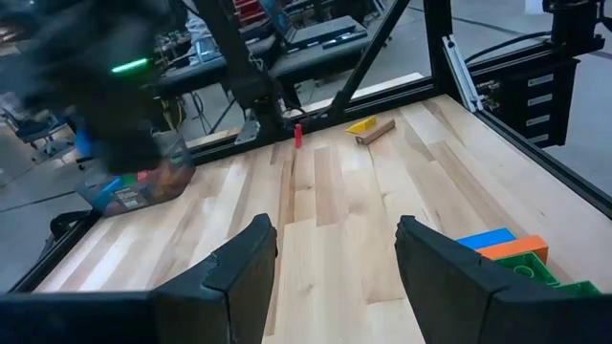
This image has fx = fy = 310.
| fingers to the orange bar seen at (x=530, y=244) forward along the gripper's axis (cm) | 12.4 |
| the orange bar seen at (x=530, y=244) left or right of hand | right |
